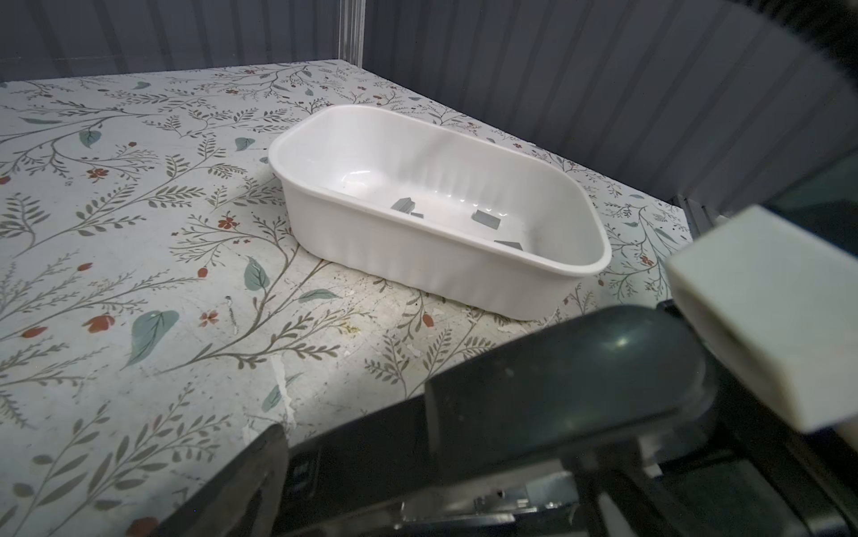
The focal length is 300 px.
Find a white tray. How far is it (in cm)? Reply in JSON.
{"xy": [359, 157], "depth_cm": 30.8}
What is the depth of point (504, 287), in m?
0.20
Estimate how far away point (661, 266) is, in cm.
34.2
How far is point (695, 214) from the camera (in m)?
0.49
